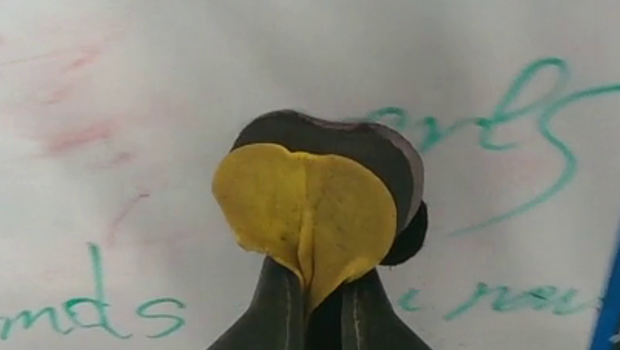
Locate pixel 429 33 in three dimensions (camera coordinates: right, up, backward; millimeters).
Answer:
(35, 41, -194)

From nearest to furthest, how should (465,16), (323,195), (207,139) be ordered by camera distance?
(323,195)
(465,16)
(207,139)

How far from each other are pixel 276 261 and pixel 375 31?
0.320 feet

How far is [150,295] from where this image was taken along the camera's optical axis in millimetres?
228

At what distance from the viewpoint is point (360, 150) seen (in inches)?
4.66

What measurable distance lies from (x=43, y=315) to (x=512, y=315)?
0.160 metres

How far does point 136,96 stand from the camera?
21.3 cm

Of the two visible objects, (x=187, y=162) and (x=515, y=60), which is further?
(x=187, y=162)

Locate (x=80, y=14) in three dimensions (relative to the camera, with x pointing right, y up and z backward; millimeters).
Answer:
(-71, 50, -211)

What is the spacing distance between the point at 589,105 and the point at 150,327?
159 mm

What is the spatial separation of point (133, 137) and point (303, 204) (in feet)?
0.377

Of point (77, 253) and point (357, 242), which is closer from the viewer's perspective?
point (357, 242)

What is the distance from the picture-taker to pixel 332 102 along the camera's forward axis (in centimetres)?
20.3

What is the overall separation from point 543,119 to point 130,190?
132mm

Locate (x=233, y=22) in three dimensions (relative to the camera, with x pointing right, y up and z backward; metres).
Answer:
(-0.023, 0.046, -0.203)

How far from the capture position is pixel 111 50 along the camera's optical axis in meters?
0.212

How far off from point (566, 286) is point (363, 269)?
0.112 metres

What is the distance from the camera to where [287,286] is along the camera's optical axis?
121 mm

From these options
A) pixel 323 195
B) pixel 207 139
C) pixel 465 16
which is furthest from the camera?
pixel 207 139

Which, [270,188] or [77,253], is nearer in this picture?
[270,188]

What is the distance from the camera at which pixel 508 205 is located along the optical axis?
0.201 meters

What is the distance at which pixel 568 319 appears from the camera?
0.205 m

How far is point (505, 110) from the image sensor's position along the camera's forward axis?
0.195m
